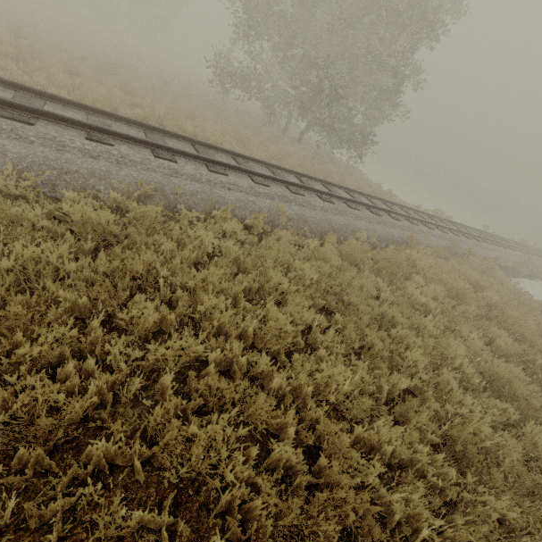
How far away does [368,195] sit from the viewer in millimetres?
13635

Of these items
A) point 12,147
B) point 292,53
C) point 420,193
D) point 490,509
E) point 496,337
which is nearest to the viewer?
point 490,509

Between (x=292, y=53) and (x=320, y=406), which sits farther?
(x=292, y=53)

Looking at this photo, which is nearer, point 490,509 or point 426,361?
point 490,509

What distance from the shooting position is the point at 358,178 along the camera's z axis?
2050 cm

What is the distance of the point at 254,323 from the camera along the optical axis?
4011 mm

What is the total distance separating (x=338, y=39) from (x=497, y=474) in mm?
21250

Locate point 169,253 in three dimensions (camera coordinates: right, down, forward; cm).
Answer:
(-174, -30, 486)

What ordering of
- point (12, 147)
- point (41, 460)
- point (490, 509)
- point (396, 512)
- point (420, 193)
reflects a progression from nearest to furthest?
1. point (41, 460)
2. point (396, 512)
3. point (490, 509)
4. point (12, 147)
5. point (420, 193)

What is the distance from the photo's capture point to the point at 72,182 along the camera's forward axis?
508 cm

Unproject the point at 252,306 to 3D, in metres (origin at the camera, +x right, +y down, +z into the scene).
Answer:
(-0.32, 0.61, 4.84)

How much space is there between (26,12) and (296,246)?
80.0 ft

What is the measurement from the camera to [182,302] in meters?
3.97

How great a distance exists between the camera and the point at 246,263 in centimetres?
556

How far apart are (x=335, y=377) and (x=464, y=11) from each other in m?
23.6

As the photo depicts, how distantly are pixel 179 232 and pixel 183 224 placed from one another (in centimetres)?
78

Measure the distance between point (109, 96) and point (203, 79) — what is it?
91.9 ft

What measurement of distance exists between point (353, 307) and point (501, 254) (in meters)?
17.4

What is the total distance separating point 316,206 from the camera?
941 centimetres

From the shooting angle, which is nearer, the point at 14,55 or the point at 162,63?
the point at 14,55

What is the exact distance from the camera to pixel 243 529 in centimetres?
249
